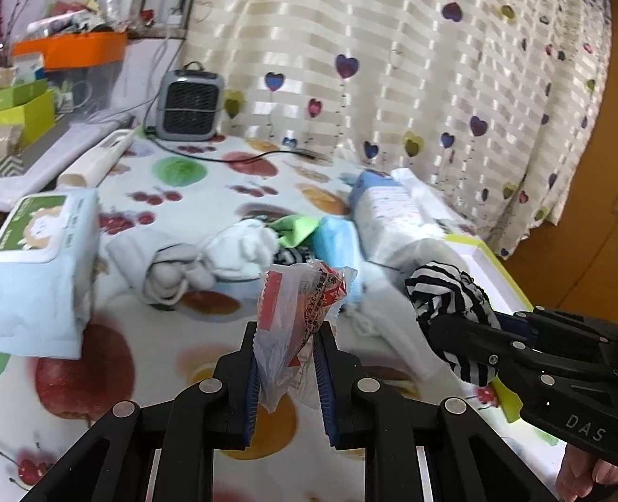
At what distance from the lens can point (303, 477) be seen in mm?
140

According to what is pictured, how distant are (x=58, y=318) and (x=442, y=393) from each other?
30.8 centimetres

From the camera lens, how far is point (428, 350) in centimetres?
23.2

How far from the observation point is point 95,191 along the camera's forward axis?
0.212 meters

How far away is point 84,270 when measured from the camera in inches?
6.17

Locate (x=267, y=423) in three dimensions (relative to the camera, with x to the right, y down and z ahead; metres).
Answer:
(-0.026, 0.114, 0.165)

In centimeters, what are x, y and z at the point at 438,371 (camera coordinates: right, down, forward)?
(12.8, 11.5, 24.2)

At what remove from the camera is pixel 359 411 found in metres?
0.071

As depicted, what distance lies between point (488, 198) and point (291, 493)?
3.468ft

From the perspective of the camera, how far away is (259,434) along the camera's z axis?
157 mm

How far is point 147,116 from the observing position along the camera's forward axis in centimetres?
51.5

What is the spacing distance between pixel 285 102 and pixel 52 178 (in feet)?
1.688

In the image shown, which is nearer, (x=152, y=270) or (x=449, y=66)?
(x=152, y=270)

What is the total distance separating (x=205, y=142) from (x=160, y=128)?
92 mm

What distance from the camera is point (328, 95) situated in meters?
0.644

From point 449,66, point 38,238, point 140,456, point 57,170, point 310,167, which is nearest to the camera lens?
point 140,456

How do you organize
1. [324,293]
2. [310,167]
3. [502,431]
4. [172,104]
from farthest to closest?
[310,167]
[172,104]
[502,431]
[324,293]

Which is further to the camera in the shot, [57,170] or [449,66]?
[449,66]

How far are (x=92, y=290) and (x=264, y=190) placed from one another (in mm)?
271

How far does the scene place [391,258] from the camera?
1.095 feet

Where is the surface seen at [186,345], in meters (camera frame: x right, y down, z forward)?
(-0.089, 0.069, 0.189)

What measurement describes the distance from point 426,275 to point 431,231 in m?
0.190

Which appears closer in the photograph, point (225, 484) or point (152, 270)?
point (225, 484)
